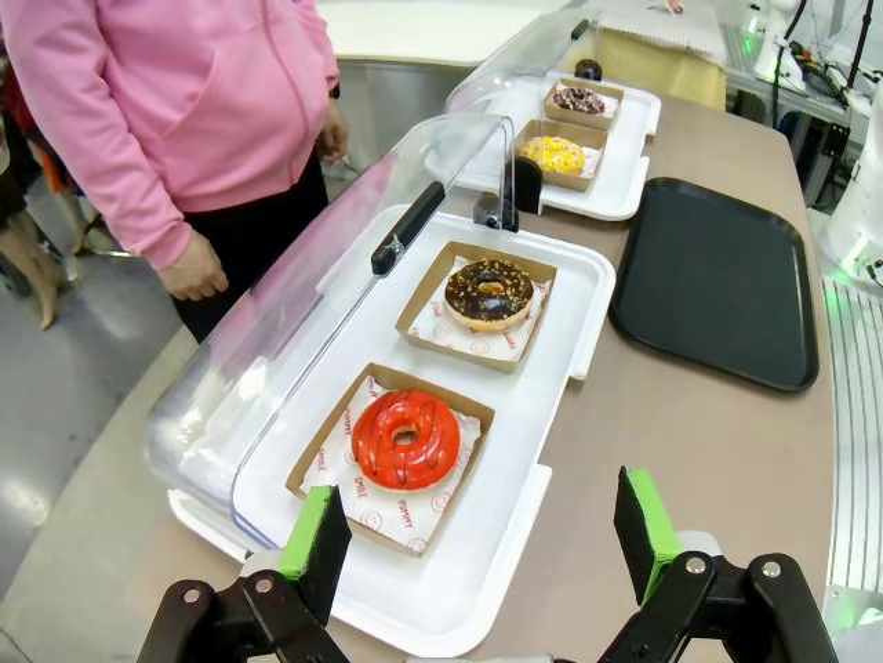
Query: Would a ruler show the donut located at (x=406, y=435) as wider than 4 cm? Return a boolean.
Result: True
